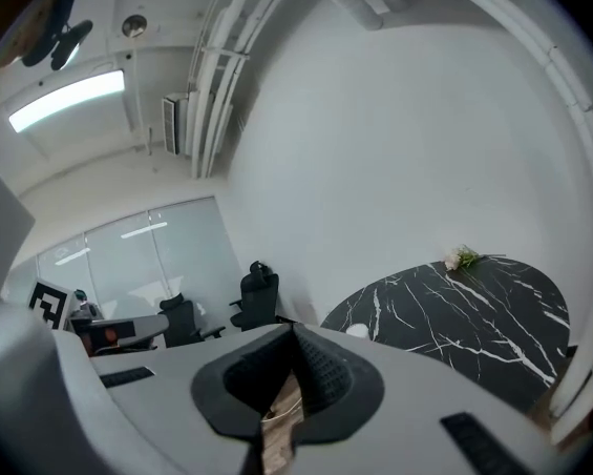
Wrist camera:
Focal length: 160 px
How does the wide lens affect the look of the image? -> It gives a fisheye look, with curved lines and dark corners.
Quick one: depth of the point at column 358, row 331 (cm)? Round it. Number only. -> 39
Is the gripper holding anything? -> No object can be seen held in the gripper.
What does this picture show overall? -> It is a tilted wide-angle view of a white-walled room, with office chairs, frosted glass panels and a black marble-patterned surface with flowers on it.
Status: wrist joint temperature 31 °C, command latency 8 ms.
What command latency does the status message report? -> The command latency is 8 ms.
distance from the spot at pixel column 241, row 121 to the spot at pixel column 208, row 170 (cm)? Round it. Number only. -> 104
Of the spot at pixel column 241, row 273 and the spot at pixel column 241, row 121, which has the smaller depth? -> spot at pixel column 241, row 121
